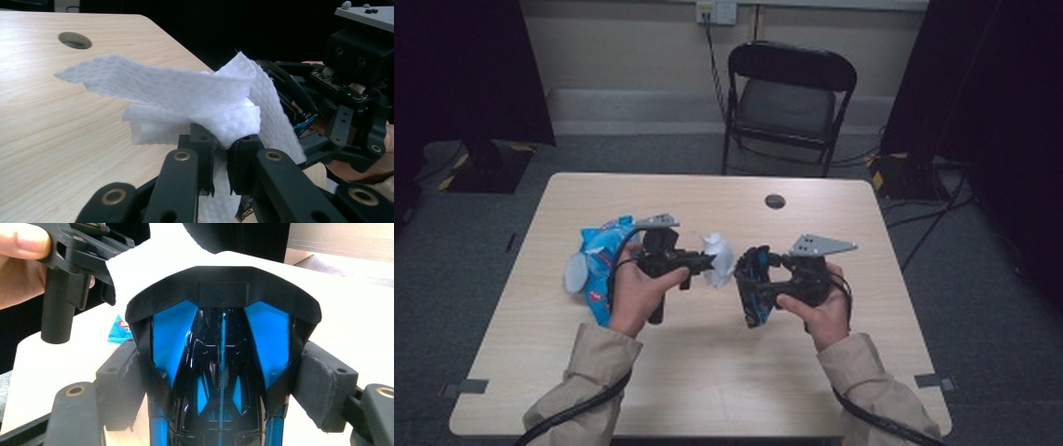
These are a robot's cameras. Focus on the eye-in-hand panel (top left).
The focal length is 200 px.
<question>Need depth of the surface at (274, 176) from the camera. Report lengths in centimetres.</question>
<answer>That's 6.0 centimeters.</answer>
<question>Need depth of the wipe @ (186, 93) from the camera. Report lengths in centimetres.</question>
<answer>That's 9.2 centimeters.</answer>
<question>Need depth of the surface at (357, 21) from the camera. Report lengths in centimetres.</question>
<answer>That's 15.5 centimeters.</answer>
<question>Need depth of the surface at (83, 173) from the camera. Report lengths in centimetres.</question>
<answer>That's 20.6 centimeters.</answer>
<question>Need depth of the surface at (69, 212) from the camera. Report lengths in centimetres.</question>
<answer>That's 17.9 centimeters.</answer>
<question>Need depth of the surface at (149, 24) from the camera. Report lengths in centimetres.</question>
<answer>That's 51.9 centimeters.</answer>
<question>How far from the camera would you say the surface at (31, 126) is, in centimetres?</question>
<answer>About 21.3 centimeters.</answer>
